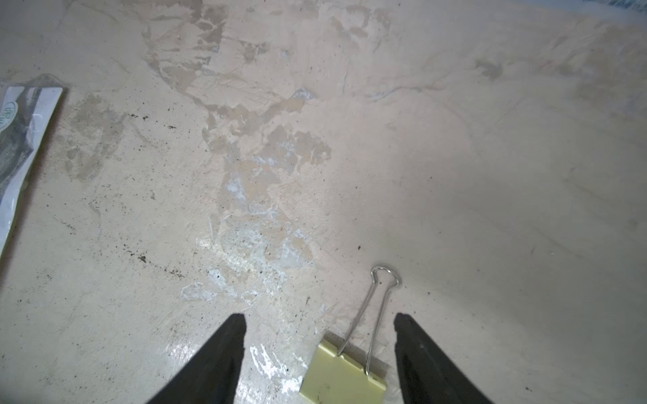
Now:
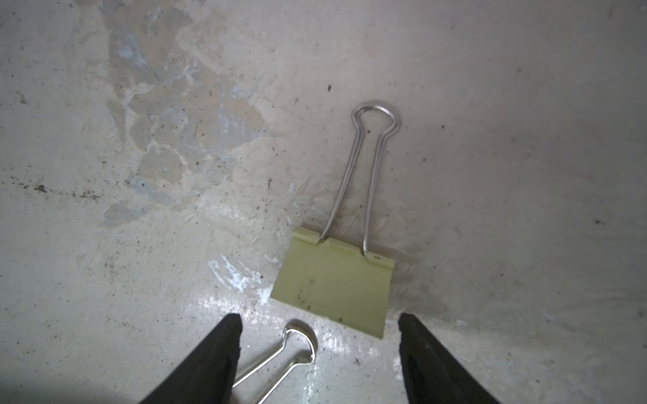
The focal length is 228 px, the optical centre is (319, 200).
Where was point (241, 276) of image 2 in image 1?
[272, 365]
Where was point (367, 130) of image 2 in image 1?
[379, 282]
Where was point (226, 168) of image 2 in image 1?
[280, 281]
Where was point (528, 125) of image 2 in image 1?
[483, 307]
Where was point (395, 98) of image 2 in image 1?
[400, 266]
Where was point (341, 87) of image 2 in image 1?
[367, 249]
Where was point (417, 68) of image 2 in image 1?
[416, 251]
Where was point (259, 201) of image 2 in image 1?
[298, 311]
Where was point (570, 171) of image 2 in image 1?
[509, 346]
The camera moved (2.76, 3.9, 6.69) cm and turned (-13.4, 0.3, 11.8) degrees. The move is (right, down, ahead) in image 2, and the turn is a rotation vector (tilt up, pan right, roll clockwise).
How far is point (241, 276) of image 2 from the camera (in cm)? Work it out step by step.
Match in image 1: (272, 365)
Lens distortion: small, but non-square pixels can throw off triangulation
Depth by eye ≈ 12.9 cm
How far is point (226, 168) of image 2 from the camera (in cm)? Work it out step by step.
Match in image 1: (280, 281)
Lens distortion: small
Corrected for the turn = (280, 281) rotated by (13.4, -0.3, -11.8) degrees = (292, 231)
Disparity in x = 292 - 226 = 66 px
Pixels from centre = 292 - 319 = -27 px
Depth = (focal length · move right - pixels from centre · move ahead) / disparity = (228 · 2.76 - (-27) · 6.69) / 66 = (629.28 - (-180.63)) / 66 = 809.91 / 66 = 12.3 cm
